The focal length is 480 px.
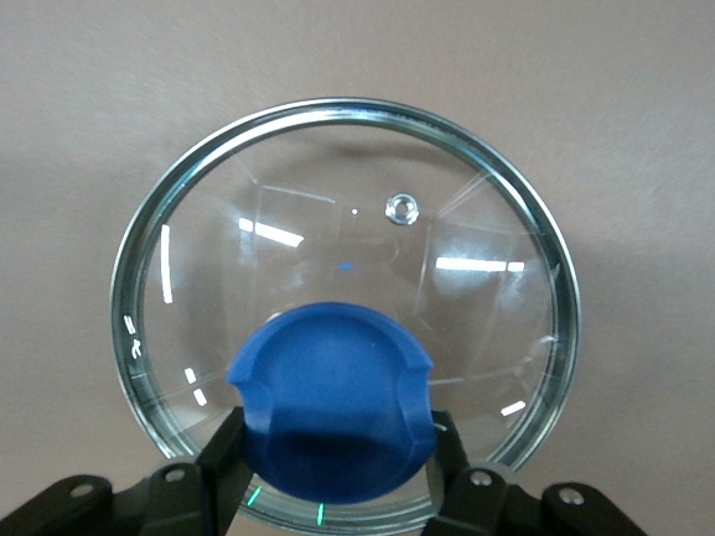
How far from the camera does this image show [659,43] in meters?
0.21

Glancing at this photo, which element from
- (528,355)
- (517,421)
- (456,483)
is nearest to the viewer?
(456,483)

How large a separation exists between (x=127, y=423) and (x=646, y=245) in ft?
0.88

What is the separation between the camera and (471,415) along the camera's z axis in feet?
0.71

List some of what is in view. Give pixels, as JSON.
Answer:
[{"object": "lid", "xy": [490, 191]}]

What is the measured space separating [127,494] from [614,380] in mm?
220

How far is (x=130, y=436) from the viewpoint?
23.9 cm

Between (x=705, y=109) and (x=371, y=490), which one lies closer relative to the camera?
(x=371, y=490)

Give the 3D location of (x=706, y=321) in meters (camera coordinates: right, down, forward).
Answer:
(0.173, 0.026, 0.231)

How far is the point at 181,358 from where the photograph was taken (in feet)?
0.66

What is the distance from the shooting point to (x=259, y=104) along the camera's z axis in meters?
0.22

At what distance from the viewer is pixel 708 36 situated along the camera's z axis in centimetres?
21.2

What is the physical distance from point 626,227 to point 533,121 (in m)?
0.07

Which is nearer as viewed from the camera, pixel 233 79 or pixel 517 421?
pixel 517 421

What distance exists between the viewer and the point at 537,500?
112 mm

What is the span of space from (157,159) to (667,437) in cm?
28.5

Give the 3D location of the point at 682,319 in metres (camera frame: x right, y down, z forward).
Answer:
(0.161, 0.026, 0.231)

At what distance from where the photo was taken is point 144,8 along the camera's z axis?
210 millimetres
